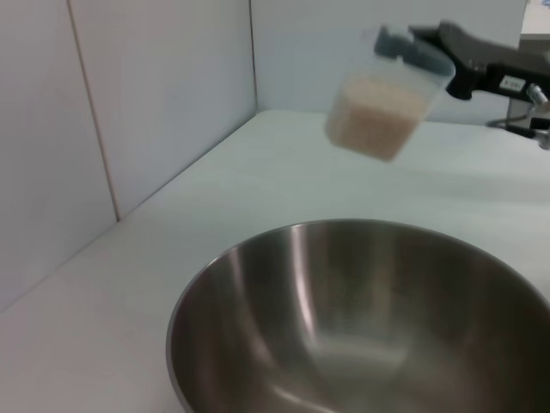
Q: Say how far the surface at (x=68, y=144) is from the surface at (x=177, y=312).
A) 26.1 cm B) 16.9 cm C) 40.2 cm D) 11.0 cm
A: A)
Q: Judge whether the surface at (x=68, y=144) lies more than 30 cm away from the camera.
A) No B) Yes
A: B)
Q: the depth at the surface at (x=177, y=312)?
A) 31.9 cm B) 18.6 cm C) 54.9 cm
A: A)
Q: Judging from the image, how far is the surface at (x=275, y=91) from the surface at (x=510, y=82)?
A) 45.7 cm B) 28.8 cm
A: A)
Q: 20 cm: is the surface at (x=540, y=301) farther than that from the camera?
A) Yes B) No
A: A)
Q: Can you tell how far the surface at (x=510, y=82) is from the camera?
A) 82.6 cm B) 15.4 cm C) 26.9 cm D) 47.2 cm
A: D)
